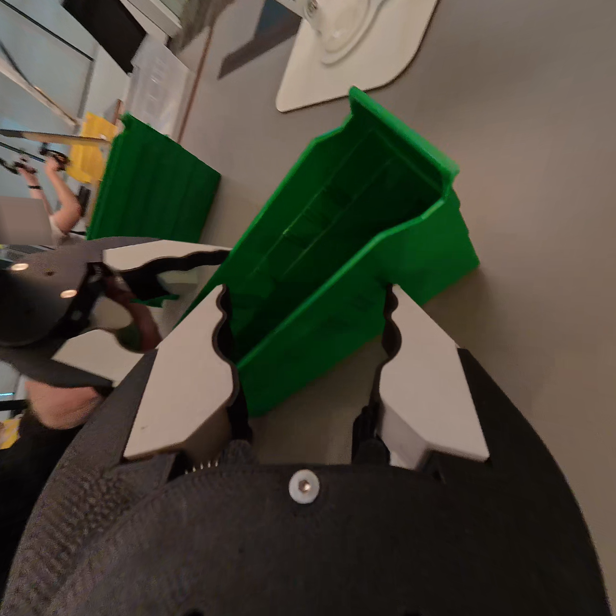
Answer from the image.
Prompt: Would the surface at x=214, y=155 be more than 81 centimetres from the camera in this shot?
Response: No.

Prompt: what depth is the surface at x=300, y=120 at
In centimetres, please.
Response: 35.2 centimetres.

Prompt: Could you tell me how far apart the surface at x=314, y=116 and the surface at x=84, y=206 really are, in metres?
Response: 2.153 metres.

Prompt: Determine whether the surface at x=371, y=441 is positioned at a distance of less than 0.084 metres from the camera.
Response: Yes.

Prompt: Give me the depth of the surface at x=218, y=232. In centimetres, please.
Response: 46.0 centimetres.

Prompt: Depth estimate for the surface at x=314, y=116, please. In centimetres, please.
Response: 33.1 centimetres.

